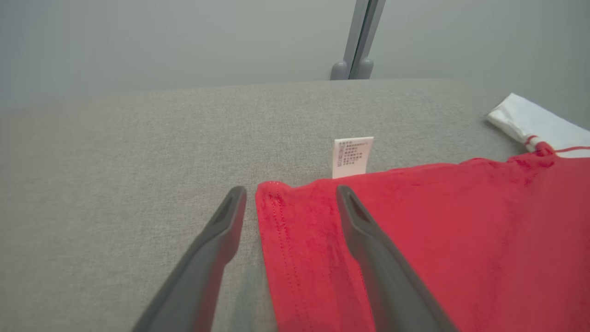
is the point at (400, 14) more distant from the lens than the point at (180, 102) yes
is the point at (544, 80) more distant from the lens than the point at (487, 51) yes
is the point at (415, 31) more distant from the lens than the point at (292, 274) yes
